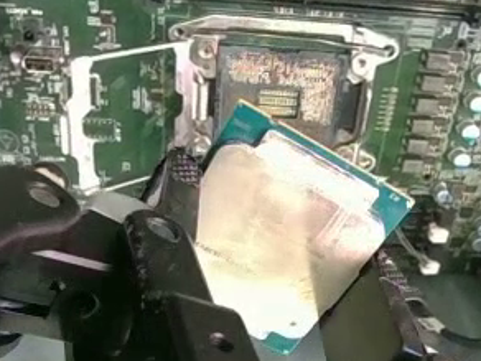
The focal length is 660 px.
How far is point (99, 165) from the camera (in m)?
0.329
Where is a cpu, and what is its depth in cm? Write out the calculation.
Location: (284, 236)
Edges: (200, 188), (353, 279)
Span in pixels = √((353 - 200)² + (279 - 188)²) = 178 px
Actual span ≈ 4.0 cm
Depth = focal length × actual span / span in pixels = 660 × 4.0 / 178 = 14.8 cm
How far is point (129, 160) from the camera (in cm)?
32.7
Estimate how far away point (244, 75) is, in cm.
29.8
